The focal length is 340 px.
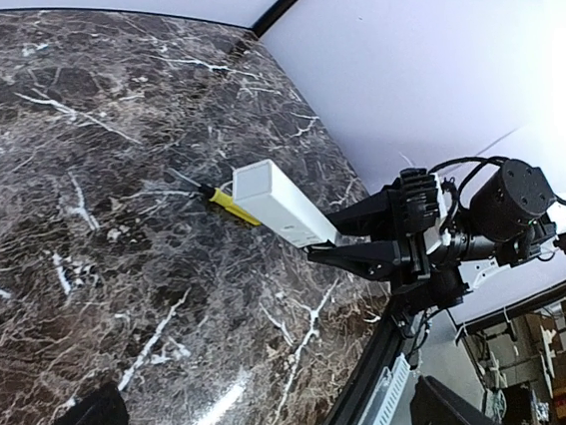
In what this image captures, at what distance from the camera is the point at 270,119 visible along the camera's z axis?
63.9 cm

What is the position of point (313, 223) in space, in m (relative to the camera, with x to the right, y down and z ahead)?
(0.024, 0.009, 0.262)

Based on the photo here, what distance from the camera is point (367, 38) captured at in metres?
0.754

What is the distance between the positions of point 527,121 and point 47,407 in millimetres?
929

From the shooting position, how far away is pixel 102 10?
0.450 metres

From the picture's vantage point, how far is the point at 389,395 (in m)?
0.500

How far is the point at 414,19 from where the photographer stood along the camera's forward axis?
0.682 meters

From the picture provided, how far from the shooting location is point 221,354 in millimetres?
337

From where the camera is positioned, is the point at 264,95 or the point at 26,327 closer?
the point at 26,327

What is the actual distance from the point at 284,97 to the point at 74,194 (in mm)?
541

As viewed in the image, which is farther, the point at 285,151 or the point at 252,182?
the point at 285,151

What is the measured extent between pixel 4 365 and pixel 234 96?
21.13 inches

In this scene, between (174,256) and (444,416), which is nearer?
(444,416)

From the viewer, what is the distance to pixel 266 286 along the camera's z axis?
429 mm

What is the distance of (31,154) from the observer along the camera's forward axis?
27.8cm

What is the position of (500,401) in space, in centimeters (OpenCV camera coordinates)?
(233.0, 194.9, 272.6)

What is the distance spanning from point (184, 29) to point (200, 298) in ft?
1.698

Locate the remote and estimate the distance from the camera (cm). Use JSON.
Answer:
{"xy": [276, 203], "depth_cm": 21.6}
